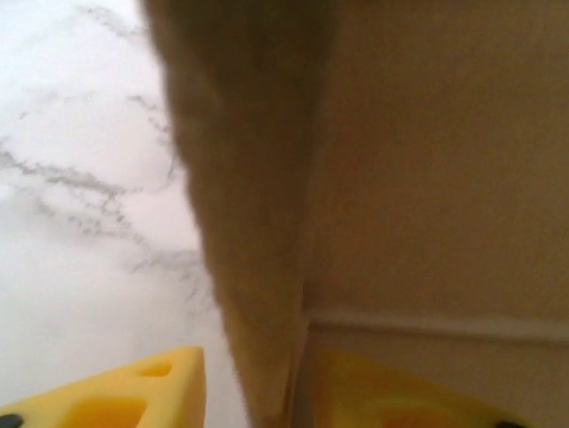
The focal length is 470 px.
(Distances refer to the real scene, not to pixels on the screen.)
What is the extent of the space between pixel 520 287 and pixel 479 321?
0.023m

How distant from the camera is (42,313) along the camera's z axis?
0.509 feet

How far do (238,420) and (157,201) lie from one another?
88 mm

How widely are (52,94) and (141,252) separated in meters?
0.101

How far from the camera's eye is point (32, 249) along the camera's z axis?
0.169 meters

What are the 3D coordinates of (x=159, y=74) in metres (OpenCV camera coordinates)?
(-0.060, -0.067, 0.222)

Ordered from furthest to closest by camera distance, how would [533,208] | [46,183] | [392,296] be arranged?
[46,183], [392,296], [533,208]

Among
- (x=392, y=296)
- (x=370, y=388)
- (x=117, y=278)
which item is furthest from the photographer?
(x=117, y=278)

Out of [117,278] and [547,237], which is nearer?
[547,237]

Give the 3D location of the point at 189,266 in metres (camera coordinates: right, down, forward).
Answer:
(-0.034, 0.019, 0.166)

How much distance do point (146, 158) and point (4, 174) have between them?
0.060 metres

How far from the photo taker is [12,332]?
15.1 cm

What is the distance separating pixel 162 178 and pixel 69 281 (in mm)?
54

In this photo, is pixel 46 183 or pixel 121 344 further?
pixel 46 183

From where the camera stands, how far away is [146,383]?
7.1cm

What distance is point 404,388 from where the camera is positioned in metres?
0.073

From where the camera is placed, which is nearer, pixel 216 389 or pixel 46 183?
pixel 216 389

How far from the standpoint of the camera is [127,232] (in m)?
0.174

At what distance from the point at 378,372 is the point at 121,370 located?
1.69 inches

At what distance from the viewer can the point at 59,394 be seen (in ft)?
0.219

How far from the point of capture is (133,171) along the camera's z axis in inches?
7.45

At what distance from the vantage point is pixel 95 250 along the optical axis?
0.554 ft

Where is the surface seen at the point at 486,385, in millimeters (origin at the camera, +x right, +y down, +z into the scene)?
(62, 52, 144)
